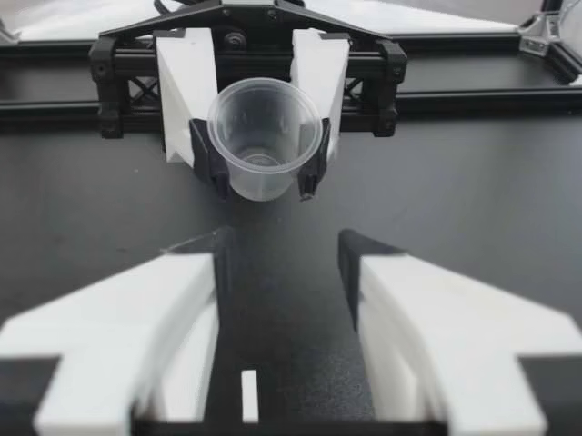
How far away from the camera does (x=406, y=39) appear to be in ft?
2.047

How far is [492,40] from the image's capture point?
24.93 inches
